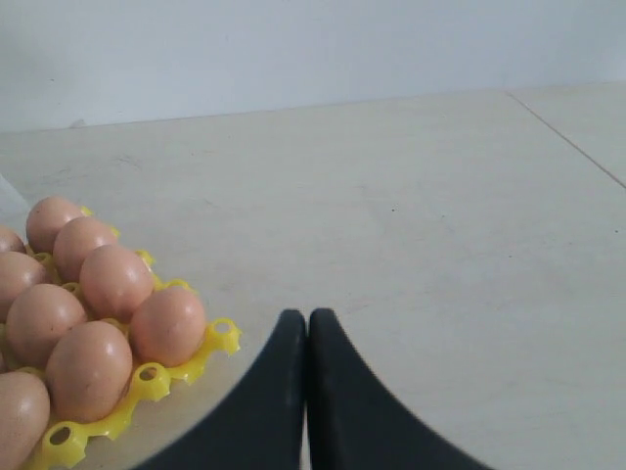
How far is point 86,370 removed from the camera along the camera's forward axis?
22.7 cm

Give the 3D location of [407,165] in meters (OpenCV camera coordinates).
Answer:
(0.101, -0.052, 0.510)

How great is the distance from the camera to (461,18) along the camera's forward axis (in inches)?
24.23

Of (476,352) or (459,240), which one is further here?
(459,240)

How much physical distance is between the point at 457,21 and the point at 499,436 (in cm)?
51.7

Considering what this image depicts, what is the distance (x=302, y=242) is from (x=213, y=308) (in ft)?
0.322

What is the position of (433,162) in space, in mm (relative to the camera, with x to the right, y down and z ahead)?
(130, -56, 516)

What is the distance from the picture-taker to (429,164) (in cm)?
51.0

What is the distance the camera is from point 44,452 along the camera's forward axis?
214 millimetres

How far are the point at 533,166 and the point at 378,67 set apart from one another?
0.810 feet

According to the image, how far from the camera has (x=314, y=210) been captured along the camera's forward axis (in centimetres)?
44.9

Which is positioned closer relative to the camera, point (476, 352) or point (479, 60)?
point (476, 352)

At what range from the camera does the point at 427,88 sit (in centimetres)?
66.6

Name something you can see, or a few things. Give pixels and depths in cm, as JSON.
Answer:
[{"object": "tray", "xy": [220, 338], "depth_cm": 26.8}, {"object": "eggs", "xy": [115, 282], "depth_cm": 27.4}]

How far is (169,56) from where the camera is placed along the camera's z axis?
0.597m

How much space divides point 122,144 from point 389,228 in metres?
0.352

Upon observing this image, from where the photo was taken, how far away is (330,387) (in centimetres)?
8.3

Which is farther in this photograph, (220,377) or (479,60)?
(479,60)
